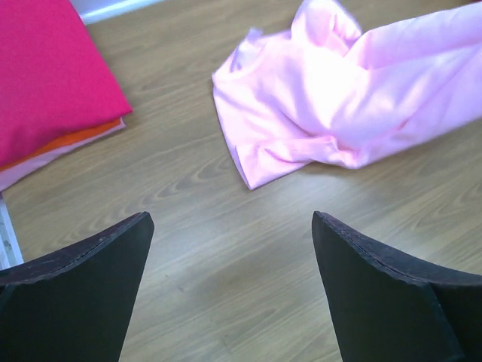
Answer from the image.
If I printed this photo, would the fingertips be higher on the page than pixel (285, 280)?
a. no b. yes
b

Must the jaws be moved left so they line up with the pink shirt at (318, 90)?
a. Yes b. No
b

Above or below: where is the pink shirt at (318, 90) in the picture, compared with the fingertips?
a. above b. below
a

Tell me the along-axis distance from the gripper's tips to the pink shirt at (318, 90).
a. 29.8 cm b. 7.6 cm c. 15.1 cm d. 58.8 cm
a

